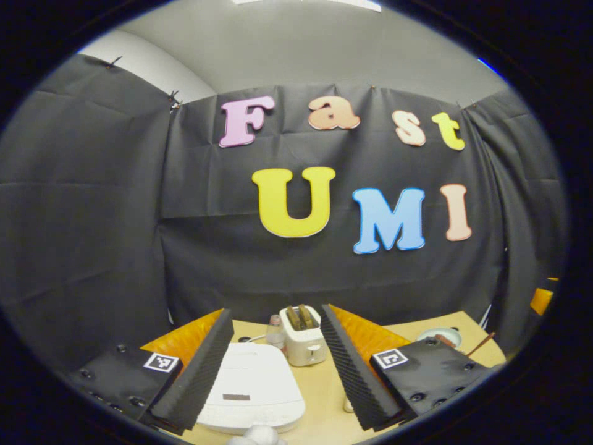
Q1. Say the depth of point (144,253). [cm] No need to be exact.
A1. 74 centimeters

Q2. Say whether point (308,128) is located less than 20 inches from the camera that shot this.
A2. no

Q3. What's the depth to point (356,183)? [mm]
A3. 839 millimeters

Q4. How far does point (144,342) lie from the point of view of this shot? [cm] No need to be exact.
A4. 57 centimeters

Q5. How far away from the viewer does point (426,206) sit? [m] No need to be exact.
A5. 0.80 meters

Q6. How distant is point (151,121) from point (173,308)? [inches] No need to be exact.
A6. 49 inches

